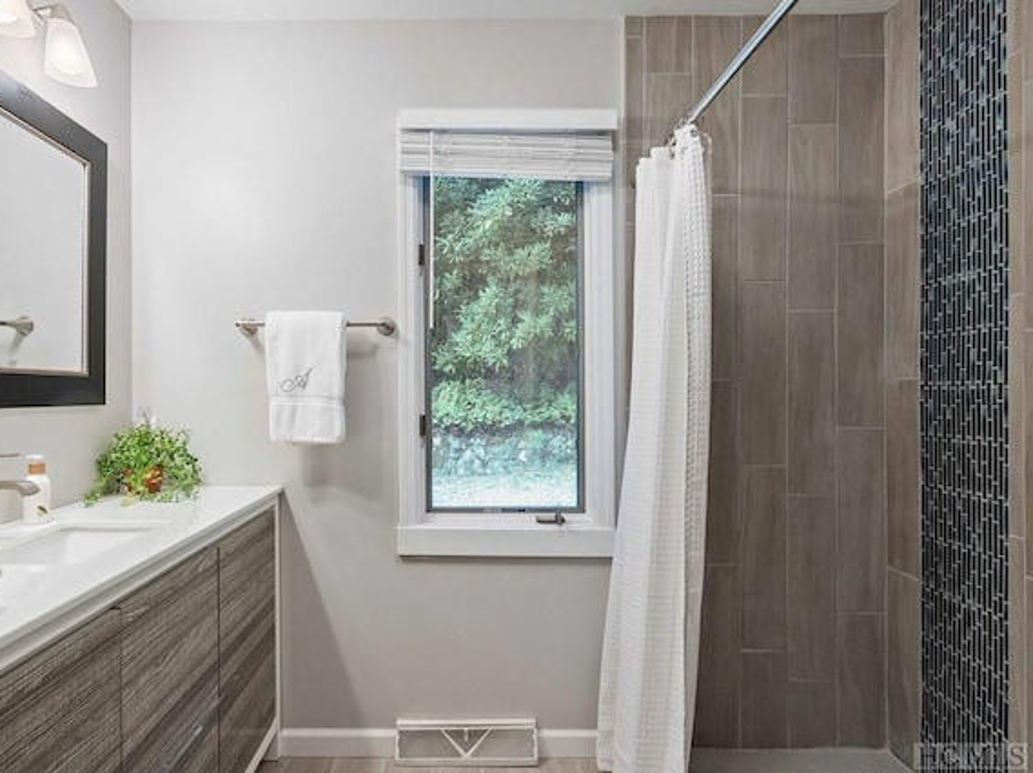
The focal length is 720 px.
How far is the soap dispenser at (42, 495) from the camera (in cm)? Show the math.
Edge pixels: (38, 454), (34, 522)
Actual size ~ 16.5 cm
Size in the image = sqrt((38 - 34)**2 + (522 - 454)**2) = 68 px
Depth = focal length * actual size / size in the image = 720 * 16.5 / 68 = 174.7 cm
